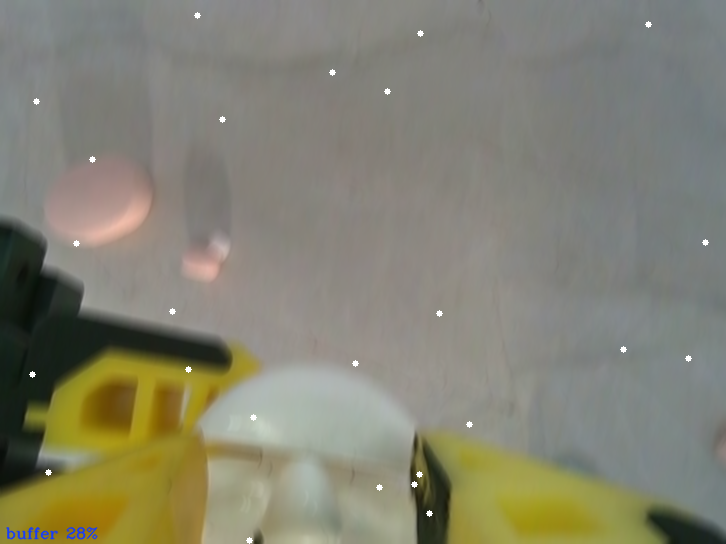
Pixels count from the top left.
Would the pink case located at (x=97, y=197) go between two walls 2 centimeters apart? No.
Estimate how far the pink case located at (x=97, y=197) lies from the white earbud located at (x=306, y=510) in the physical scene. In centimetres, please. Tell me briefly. Just about 24.0 centimeters.
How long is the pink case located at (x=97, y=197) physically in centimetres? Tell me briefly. Roughly 6.1 centimeters.
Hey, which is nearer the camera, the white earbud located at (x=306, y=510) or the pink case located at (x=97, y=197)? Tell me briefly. Pretty sure it's the white earbud.
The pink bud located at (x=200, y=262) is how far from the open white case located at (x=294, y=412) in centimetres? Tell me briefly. Roughly 19.5 centimeters.
